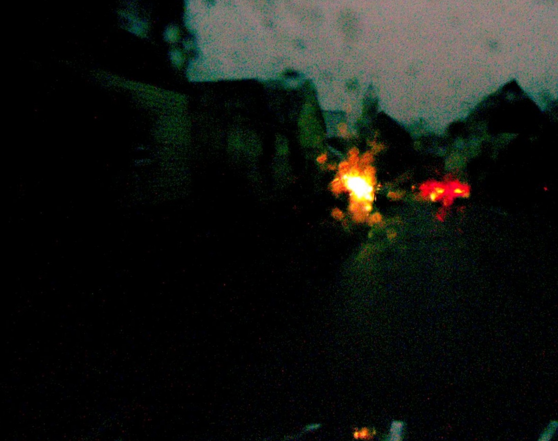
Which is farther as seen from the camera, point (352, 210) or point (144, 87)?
point (352, 210)

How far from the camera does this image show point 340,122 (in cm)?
5141

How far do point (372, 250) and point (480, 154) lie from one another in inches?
1222

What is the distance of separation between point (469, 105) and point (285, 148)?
21.5m

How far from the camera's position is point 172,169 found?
40.8 feet

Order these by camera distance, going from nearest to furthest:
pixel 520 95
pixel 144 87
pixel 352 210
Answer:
pixel 144 87, pixel 352 210, pixel 520 95

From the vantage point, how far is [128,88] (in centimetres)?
1055

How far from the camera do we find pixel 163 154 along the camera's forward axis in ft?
39.3

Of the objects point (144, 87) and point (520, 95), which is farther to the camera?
point (520, 95)

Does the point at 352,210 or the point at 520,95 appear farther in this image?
the point at 520,95

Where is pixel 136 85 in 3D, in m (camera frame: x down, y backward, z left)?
(-2.91, -10.87, 2.93)

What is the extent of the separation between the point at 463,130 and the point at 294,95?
23.3 metres

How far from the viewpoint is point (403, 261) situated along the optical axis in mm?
9863

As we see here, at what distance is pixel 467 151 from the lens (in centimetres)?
3865

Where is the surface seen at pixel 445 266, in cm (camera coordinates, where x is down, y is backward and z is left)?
(97, -909, -337)

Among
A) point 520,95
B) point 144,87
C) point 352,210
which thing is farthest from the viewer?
point 520,95

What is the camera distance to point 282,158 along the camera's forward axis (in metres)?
21.4

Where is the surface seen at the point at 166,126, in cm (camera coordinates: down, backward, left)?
(-225, -1198, 255)

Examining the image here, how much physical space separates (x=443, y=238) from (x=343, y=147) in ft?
110

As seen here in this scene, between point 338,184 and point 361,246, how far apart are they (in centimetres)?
2782

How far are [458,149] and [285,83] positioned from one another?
69.7ft

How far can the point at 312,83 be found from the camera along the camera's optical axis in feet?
107

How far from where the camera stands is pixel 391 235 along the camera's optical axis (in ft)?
48.3
